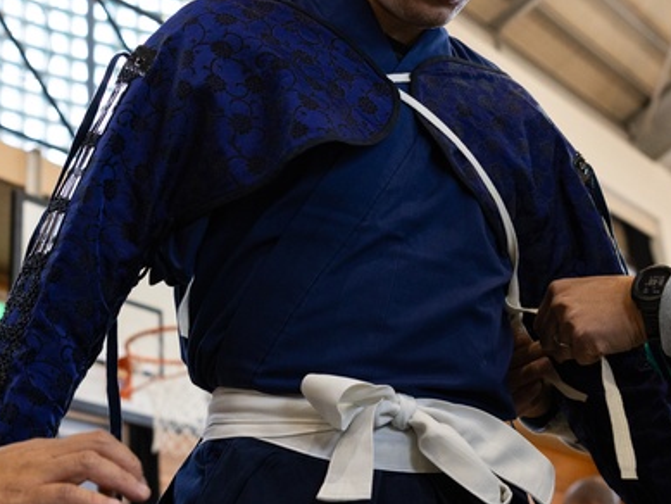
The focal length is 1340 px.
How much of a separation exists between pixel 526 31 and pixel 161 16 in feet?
12.0

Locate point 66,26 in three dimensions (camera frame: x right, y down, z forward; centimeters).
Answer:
(-141, -118, 708)

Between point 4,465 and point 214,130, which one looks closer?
point 4,465

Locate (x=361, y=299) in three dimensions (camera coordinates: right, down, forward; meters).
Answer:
(0.03, 0.05, 1.35)

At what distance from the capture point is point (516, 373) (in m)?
1.63

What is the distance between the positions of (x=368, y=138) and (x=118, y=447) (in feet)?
1.40

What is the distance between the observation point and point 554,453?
9671 millimetres

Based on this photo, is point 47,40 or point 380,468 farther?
point 47,40

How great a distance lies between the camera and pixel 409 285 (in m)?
1.39

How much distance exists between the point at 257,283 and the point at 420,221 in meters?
0.19

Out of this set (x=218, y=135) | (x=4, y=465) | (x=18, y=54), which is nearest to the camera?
(x=4, y=465)

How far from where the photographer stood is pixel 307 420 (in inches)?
51.4

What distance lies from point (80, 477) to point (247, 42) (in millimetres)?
524

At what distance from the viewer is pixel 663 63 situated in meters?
11.0

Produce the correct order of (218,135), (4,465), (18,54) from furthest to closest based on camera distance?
(18,54) > (218,135) > (4,465)

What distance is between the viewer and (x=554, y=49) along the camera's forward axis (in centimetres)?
1037

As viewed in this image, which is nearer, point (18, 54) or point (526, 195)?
point (526, 195)

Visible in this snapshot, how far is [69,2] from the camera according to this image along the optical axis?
23.4 feet

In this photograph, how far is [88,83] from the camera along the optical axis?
6759 millimetres

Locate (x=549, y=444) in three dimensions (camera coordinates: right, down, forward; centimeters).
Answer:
(148, 133, 927)

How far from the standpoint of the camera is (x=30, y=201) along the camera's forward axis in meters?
5.77

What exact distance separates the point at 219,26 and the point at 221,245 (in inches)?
9.5

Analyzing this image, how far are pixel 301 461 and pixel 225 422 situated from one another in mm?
95
